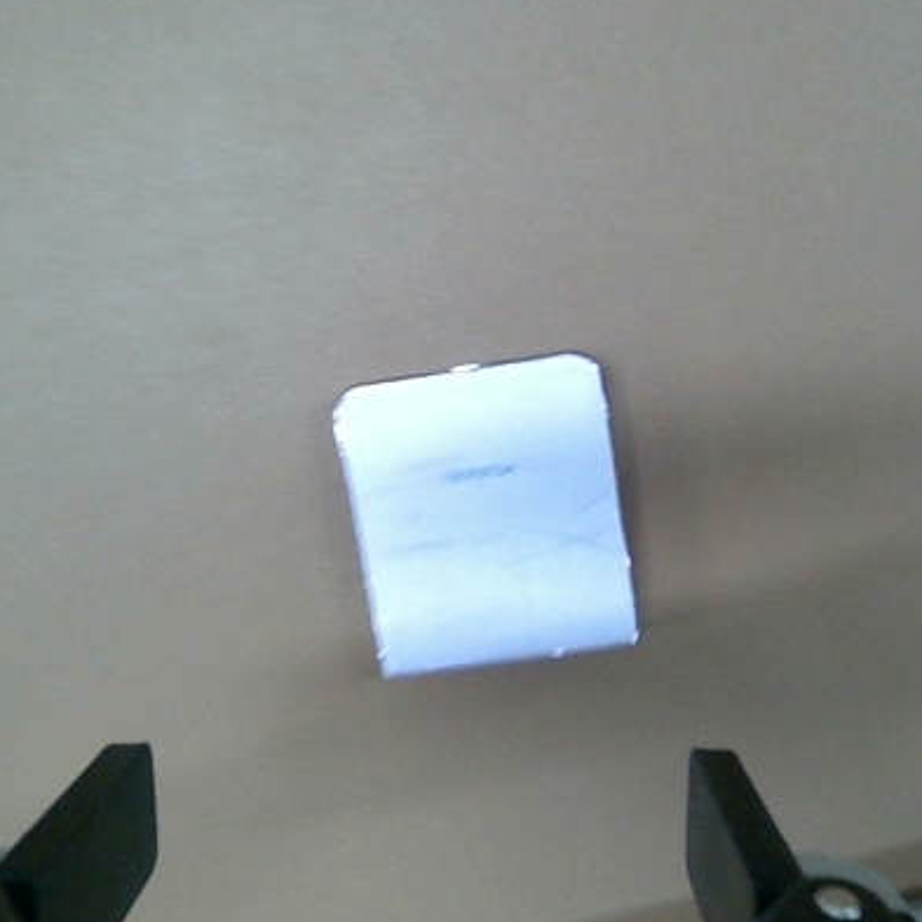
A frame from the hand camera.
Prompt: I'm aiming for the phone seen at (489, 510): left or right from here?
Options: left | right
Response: right

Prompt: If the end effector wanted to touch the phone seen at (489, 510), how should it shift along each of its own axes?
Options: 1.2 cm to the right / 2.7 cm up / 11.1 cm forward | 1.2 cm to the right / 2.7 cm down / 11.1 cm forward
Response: 1.2 cm to the right / 2.7 cm up / 11.1 cm forward

